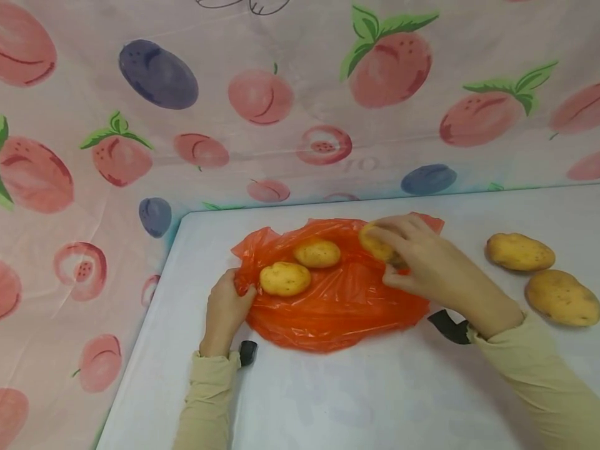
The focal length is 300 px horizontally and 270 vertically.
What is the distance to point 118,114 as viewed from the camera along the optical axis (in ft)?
1.558

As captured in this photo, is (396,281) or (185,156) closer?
(396,281)

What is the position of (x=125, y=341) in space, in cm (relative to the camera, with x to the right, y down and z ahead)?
(-31.4, 23.3, 52.1)

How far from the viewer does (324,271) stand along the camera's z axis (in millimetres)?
578

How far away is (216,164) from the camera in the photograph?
0.574 meters

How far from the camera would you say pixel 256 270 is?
21.27 inches

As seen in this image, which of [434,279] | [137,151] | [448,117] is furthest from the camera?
[137,151]

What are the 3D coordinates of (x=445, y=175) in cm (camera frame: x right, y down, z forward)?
(28.2, -10.7, 60.4)

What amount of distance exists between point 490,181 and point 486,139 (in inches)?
5.45

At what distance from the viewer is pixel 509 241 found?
1.675ft

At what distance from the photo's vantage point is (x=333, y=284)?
0.551 meters

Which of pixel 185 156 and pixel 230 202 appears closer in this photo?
pixel 185 156

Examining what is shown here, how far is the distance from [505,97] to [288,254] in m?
0.424

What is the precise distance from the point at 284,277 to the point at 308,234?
3.64 inches

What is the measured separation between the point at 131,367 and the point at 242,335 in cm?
20.7

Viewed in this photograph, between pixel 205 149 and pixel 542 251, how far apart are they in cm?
58.6

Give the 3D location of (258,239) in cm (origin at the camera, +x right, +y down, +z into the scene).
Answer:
(-7.8, 3.1, 55.5)

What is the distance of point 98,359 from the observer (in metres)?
0.451

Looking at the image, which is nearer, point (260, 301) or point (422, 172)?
point (260, 301)

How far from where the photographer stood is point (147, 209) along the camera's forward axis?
622 millimetres

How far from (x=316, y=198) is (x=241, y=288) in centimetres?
28.7

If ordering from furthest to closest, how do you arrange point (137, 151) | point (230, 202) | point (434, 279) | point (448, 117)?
point (230, 202), point (137, 151), point (448, 117), point (434, 279)

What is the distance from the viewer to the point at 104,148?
1.648 ft
